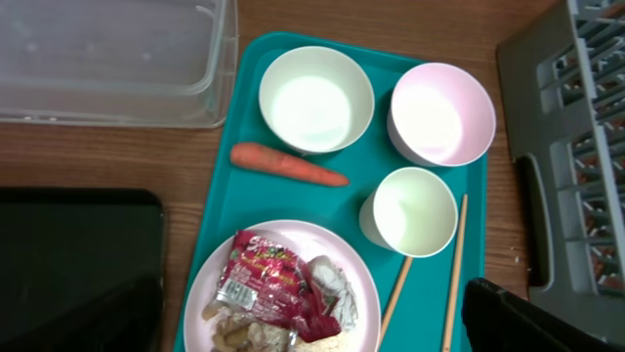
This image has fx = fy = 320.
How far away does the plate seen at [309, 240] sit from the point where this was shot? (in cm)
32.6 cm.
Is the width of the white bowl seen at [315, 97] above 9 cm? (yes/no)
yes
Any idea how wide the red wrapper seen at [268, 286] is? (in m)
Around 0.065 m across.
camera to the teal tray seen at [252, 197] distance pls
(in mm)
The teal tray seen at [252, 197] sits about 342 mm away.
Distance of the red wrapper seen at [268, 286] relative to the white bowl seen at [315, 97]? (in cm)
Roughly 21.2 cm.
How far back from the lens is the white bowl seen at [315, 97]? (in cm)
I'd say 36.7 cm.
